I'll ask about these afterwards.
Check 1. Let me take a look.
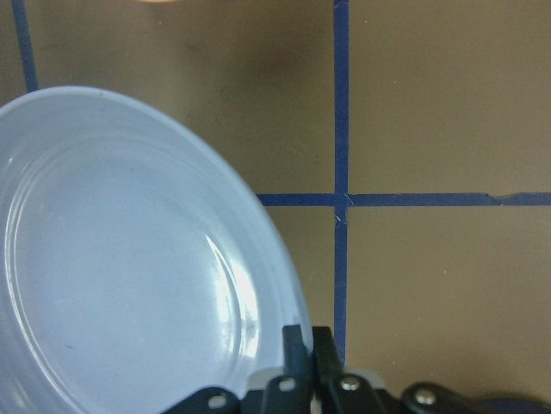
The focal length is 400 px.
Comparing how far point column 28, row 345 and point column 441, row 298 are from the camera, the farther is point column 441, row 298.
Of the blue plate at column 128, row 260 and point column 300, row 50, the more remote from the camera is point column 300, row 50.
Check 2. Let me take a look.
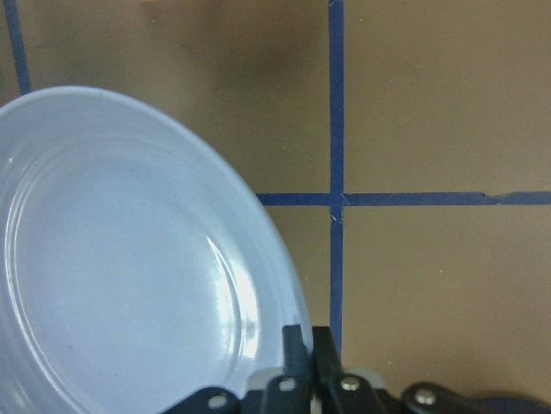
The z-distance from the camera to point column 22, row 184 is 187 millimetres.
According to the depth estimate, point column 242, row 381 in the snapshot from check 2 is 186 millimetres from the camera.
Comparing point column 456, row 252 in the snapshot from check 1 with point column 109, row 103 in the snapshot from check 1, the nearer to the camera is point column 109, row 103 in the snapshot from check 1.
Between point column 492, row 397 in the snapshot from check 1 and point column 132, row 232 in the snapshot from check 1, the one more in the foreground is point column 132, row 232 in the snapshot from check 1.
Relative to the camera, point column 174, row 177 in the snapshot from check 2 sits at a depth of 180 millimetres.
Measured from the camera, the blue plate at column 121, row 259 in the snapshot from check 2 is 192 millimetres away.
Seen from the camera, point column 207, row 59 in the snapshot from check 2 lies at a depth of 288 millimetres.
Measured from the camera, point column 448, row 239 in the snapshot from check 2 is 301 millimetres away.
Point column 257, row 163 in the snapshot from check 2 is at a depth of 303 millimetres.
